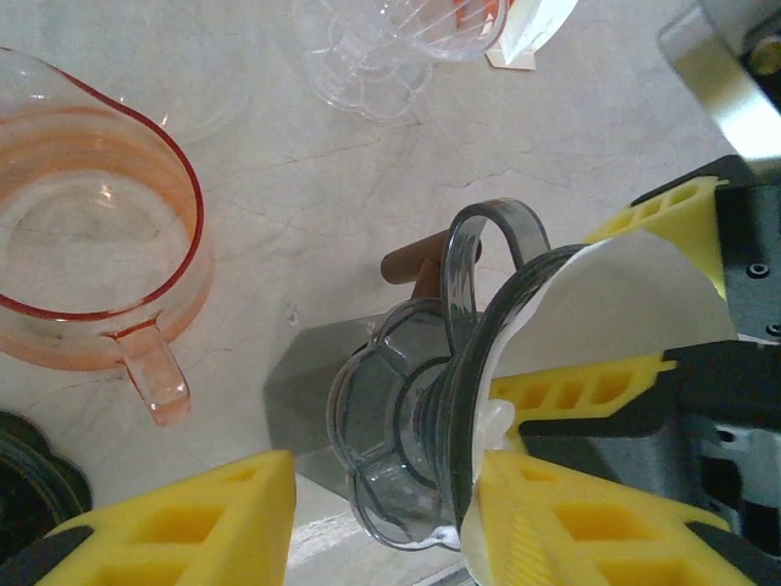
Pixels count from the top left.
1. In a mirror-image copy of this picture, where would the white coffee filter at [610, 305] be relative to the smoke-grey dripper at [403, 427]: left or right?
left
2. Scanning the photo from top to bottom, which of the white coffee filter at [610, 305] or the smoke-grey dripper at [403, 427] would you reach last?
the smoke-grey dripper
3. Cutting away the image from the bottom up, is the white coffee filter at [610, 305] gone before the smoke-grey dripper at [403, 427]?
no
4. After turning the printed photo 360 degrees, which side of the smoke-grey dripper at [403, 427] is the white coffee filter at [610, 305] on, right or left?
right
